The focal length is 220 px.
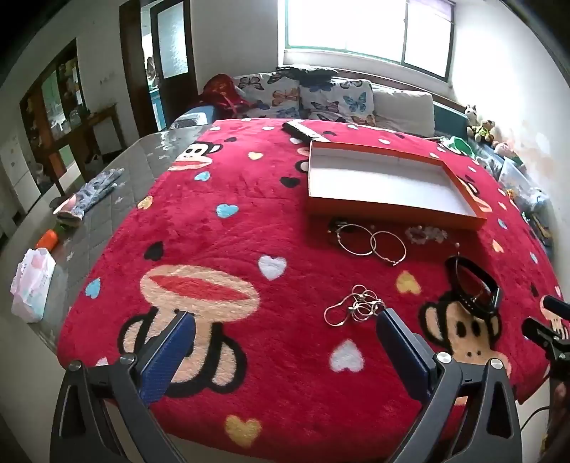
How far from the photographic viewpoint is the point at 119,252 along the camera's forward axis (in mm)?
239

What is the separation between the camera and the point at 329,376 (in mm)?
156

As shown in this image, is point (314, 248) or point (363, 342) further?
point (314, 248)

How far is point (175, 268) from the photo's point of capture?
226 millimetres

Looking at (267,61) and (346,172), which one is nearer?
(346,172)

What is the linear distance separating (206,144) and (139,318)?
414mm

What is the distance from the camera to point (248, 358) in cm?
16.7

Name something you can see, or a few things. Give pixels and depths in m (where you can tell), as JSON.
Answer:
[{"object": "tangled silver chain", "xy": [356, 306]}, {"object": "red blanket", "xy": [232, 234], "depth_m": 0.259}]

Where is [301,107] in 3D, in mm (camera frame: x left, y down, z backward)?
(-133, -1128, -1507)

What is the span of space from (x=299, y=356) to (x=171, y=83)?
9.558 feet

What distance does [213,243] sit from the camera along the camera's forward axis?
9.83 inches

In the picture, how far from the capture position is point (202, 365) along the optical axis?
160 millimetres

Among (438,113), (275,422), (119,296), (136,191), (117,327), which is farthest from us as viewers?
(438,113)

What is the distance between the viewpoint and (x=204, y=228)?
267mm

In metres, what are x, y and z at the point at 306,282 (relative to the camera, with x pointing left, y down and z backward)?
(-0.021, 0.034, -0.217)

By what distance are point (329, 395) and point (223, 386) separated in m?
0.09

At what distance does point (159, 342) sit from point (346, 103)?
182.5 centimetres

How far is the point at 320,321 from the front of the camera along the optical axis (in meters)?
0.19
